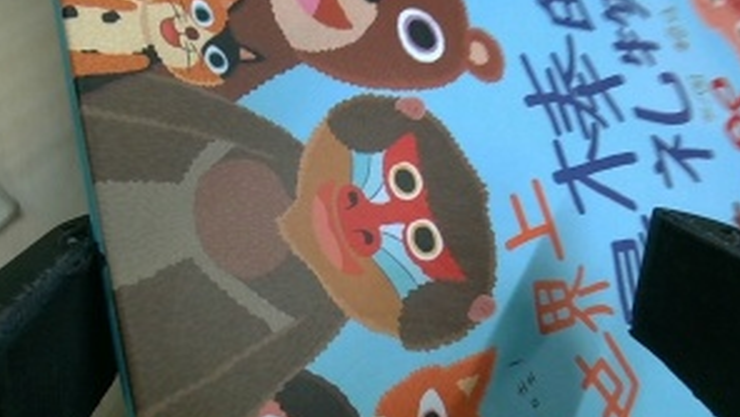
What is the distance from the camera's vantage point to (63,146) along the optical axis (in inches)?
5.19

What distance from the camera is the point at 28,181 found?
125mm

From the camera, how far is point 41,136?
5.14 inches

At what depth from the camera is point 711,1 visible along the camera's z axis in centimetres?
19.4

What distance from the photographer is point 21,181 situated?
125 millimetres

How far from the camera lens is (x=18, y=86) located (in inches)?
5.26

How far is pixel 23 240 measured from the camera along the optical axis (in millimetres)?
119

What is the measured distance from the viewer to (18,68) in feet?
0.444

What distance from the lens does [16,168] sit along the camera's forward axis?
0.125 m
